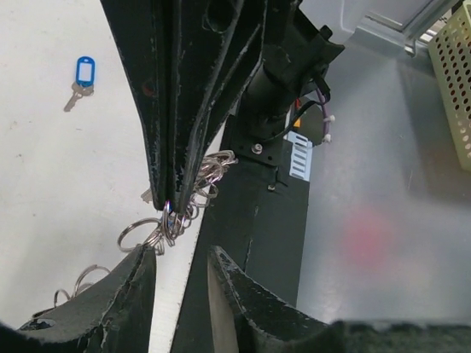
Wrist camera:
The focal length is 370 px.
Q: Which way should the blue-tagged key at (84, 64) be pushed to move it toward the nearest side edge of the photo, left or right?
A: left
Q: Which vertical rule-of-thirds line is the blue-tagged key at (84, 64) farther from: right or left?
A: right
